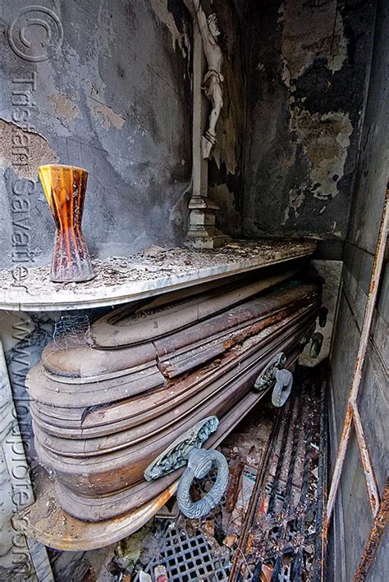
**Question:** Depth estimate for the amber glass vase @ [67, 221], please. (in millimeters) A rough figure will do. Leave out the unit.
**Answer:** 717

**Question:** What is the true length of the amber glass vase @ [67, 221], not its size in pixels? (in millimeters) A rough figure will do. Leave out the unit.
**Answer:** 262

